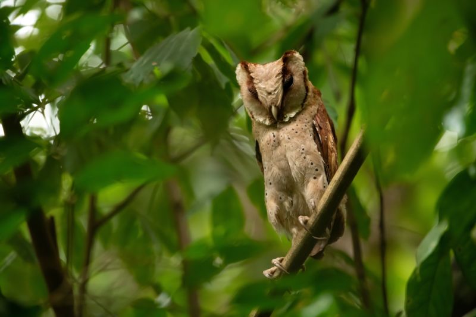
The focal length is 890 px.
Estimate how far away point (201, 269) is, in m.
0.693
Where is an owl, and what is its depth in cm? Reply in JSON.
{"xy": [291, 145], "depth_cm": 98.5}
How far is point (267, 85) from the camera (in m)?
0.924
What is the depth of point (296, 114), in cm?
99.1
